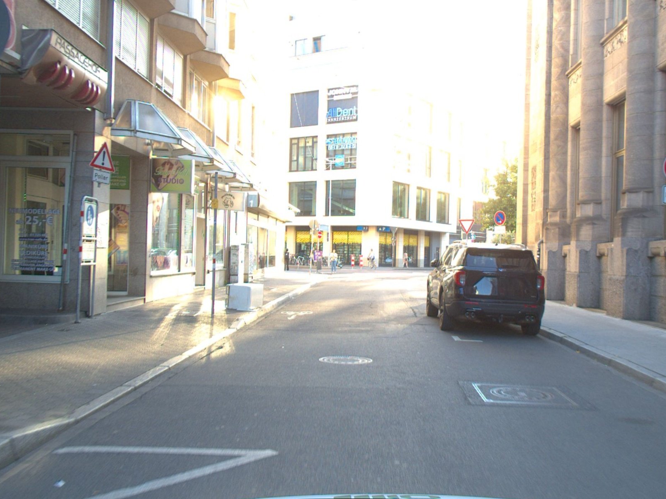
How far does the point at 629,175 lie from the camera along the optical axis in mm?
15443

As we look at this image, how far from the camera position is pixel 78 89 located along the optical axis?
11484mm

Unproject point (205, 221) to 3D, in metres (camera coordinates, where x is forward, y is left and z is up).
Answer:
(22.48, 4.26, 0.87)

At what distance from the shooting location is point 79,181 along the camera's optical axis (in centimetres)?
1312

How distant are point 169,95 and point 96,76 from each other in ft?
19.1

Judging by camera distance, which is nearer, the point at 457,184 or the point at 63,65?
the point at 63,65

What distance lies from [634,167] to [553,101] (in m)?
7.46

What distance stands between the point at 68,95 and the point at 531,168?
18222 millimetres

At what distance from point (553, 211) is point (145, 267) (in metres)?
13.1

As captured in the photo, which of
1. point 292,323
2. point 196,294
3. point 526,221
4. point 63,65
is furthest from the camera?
point 526,221

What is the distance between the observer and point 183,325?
1289 cm

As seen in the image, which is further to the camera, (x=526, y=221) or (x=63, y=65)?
(x=526, y=221)

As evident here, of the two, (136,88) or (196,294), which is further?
(196,294)

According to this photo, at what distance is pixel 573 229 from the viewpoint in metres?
19.0

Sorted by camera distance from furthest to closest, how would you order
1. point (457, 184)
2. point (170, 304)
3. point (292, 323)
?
1. point (457, 184)
2. point (170, 304)
3. point (292, 323)

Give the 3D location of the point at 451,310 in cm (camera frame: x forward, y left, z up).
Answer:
(1313, -233, -115)

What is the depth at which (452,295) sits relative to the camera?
12.8m

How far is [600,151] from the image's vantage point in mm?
18147

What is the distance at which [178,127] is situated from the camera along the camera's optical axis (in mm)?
17504

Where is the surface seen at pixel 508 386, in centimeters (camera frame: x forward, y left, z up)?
(768, -202, -151)

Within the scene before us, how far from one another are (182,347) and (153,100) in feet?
25.6

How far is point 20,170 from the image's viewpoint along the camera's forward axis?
1376 cm

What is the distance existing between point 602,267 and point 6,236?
48.1 feet
